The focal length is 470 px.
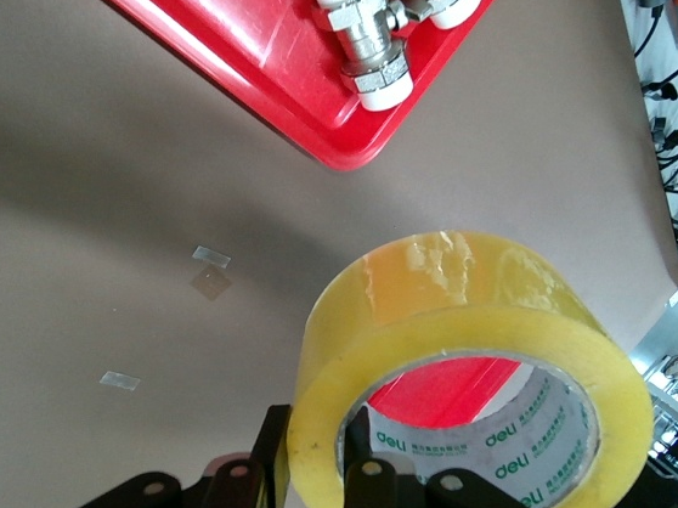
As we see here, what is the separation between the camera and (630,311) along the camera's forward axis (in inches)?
38.57

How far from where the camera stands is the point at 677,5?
0.519 metres

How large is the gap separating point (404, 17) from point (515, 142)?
9.60 inches

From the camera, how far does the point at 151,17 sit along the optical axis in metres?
0.263

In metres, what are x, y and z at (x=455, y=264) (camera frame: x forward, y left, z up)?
(0.134, -0.033, -0.003)

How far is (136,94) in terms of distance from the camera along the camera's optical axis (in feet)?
0.967

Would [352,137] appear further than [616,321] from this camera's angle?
No

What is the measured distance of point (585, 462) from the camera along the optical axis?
0.142m

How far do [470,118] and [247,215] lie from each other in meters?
0.237

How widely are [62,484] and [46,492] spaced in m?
0.013

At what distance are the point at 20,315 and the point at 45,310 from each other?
1.5cm

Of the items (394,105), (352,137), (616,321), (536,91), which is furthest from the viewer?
(616,321)

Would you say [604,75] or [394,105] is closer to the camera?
[394,105]

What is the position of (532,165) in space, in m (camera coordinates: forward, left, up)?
(0.544, -0.226, 0.103)

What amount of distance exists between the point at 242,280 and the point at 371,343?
0.994 ft

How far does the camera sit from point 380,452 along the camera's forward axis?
6.51 inches

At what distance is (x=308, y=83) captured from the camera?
34.7 cm

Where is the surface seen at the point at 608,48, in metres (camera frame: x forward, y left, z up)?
(0.507, -0.295, 0.226)

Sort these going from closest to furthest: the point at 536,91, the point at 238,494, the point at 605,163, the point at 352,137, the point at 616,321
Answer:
the point at 238,494
the point at 352,137
the point at 536,91
the point at 605,163
the point at 616,321

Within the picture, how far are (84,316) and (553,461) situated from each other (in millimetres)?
329

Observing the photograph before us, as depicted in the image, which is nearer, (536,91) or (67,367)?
(67,367)

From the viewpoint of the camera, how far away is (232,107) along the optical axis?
0.330 meters

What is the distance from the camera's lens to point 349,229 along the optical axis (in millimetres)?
446
